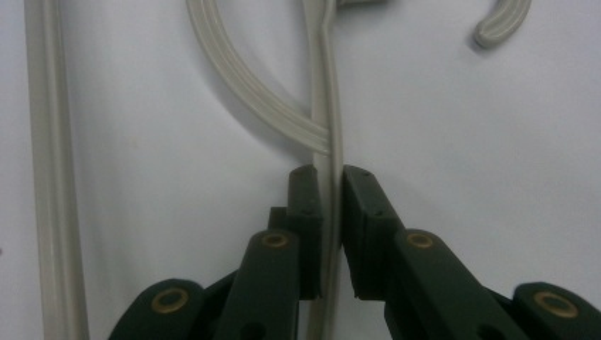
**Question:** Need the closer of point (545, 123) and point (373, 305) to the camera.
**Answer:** point (373, 305)

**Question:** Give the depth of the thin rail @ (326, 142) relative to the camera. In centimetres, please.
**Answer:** 9.2 cm

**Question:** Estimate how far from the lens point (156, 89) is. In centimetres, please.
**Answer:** 11.3 cm

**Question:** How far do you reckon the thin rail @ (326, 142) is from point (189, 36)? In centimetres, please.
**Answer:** 6.8 cm

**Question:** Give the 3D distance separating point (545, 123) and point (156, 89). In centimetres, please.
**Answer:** 14.8 cm

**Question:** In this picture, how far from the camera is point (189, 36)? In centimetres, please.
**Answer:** 11.4 cm

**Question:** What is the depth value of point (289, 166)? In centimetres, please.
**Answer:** 10.0 cm

